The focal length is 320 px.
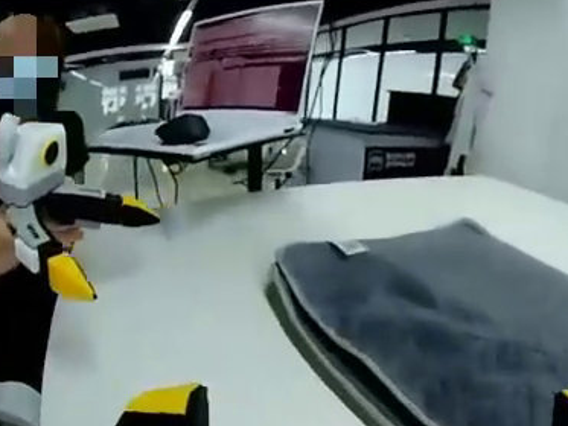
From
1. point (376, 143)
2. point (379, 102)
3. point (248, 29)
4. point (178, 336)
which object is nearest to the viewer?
point (178, 336)

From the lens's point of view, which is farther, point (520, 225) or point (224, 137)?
point (520, 225)

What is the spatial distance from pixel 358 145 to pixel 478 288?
2080mm

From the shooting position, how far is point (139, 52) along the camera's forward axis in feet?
16.391

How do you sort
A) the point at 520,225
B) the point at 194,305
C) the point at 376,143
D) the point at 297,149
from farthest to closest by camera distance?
the point at 297,149 > the point at 376,143 > the point at 520,225 > the point at 194,305

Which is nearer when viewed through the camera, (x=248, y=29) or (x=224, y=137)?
(x=224, y=137)

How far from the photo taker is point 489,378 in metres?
0.168

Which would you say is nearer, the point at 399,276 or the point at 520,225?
the point at 399,276

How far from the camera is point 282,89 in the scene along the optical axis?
1.858 feet

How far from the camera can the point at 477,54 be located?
2.056 meters

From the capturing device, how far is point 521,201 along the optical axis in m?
0.686

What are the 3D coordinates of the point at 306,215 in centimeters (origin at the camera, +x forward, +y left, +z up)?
(52.5, -3.7, -0.4)

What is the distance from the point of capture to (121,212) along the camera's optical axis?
0.324m

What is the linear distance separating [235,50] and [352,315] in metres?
0.582

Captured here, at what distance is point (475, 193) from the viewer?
0.712m

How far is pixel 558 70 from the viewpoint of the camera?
1.631m

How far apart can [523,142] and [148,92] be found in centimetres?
549.4

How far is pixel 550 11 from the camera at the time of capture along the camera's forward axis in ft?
4.997

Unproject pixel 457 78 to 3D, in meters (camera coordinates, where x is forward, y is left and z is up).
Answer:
(2.207, -1.335, 1.161)

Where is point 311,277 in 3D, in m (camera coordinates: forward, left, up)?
(0.300, -0.025, -0.061)

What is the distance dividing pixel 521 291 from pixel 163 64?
622.6cm

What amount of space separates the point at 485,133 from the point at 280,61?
2393 mm

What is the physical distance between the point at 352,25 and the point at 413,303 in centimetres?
544.4
